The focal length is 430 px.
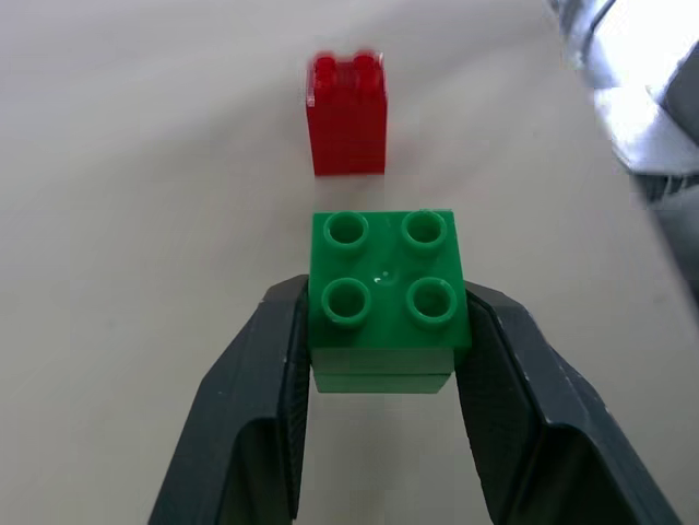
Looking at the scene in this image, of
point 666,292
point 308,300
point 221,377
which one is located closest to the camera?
point 221,377

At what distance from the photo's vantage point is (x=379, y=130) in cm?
17.9

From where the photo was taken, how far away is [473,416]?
81 mm

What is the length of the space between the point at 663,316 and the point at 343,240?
0.394 feet

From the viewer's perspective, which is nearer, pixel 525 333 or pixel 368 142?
pixel 525 333

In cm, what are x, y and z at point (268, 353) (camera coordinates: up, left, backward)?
(-1.4, 1.3, -6.9)

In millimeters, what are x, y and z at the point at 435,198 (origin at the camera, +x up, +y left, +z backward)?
(29, -37, -188)

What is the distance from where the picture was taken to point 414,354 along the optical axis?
8.5cm

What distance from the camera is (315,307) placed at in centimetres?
8.8

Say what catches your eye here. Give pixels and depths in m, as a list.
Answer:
- green cube (382,284): 0.089 m
- red cube (347,113): 0.173 m

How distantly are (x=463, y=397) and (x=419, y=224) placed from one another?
0.038 m

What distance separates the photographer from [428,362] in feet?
0.290

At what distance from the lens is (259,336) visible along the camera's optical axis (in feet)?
0.239

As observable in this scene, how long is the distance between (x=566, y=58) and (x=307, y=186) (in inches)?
6.83

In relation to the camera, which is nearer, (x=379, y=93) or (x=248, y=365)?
(x=248, y=365)

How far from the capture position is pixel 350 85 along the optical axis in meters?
0.169

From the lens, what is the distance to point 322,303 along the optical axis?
0.277 feet
